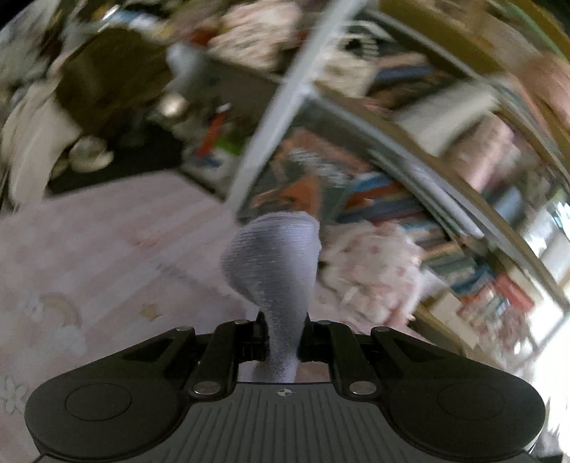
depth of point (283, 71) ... 20 in
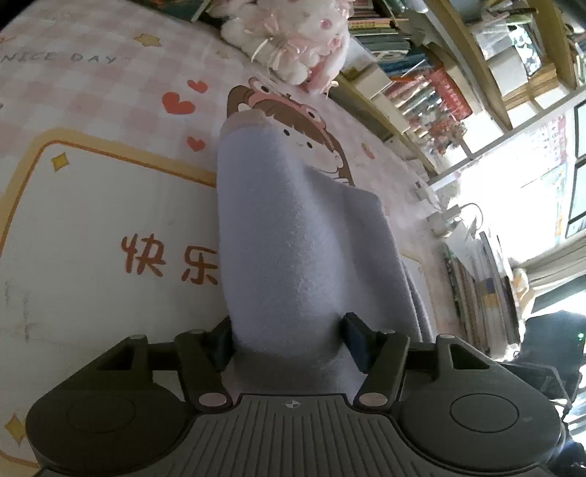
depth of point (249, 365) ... 5 in
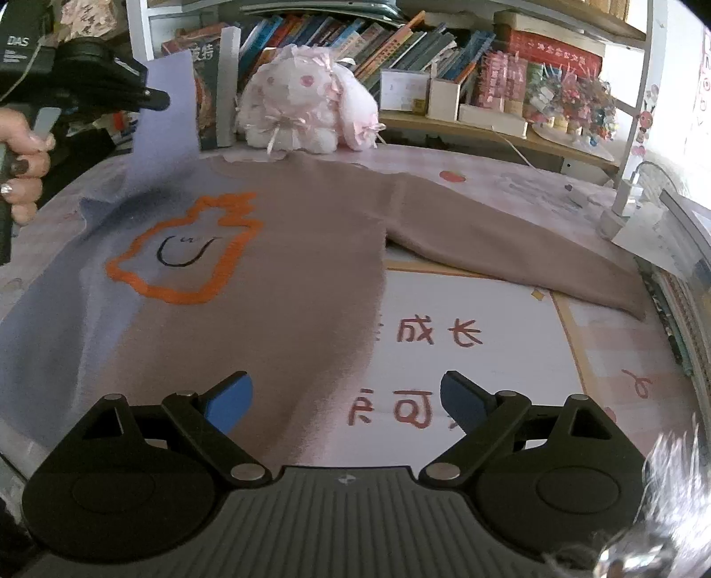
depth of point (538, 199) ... 15 in
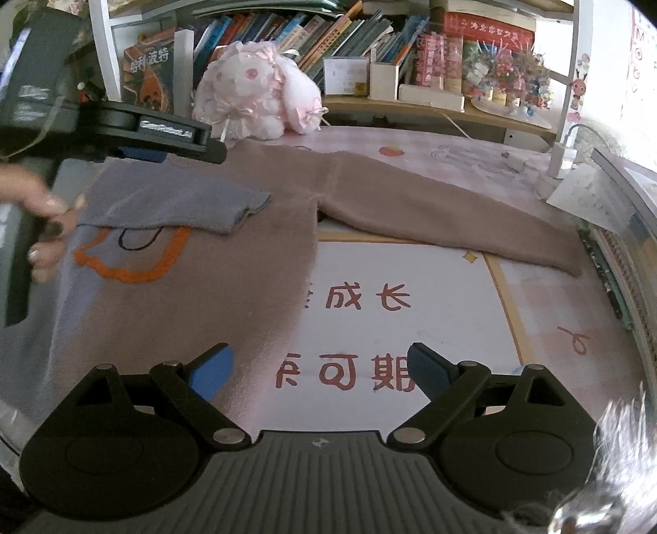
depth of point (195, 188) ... 13 in
